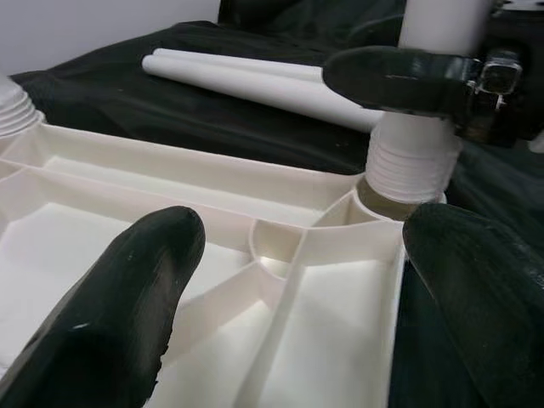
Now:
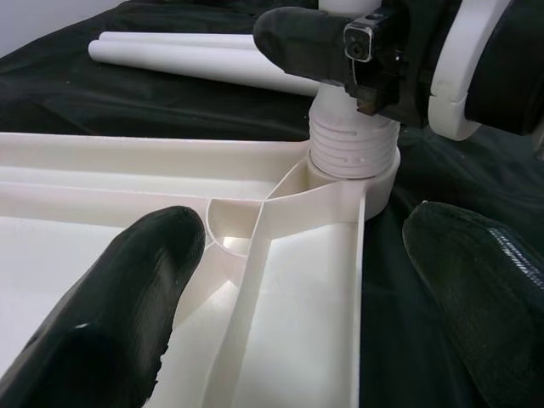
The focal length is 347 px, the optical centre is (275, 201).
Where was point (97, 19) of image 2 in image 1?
[153, 37]
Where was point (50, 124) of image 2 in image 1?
[100, 126]
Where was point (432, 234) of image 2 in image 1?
on the gripper
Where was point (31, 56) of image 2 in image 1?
[89, 63]
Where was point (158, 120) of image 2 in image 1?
[201, 133]
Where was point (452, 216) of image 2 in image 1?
on the gripper
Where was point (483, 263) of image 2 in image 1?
on the gripper
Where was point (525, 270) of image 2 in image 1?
on the gripper
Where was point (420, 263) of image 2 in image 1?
on the gripper
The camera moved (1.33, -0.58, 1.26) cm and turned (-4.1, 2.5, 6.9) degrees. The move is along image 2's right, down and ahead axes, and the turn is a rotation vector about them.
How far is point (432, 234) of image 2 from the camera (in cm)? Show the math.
In image 1: it moves with the camera, so can't triangulate
Estimated depth ≈ 8.6 cm
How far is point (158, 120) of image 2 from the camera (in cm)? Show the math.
In image 1: (201, 133)
Lens distortion: small
Without the rotation = (201, 133) rotated by (4.1, -2.5, -6.9) degrees = (174, 117)
Disparity in x = 174 − 158 = 16 px
Pixels from centre = 174 − 275 = -101 px
Depth = (focal length × move right − pixels from centre × move ahead) / disparity = (347 × 1.33 − (-101) × 1.26) / 16 = (461.51 − (-127.26)) / 16 = 588.77 / 16 = 36.8 cm
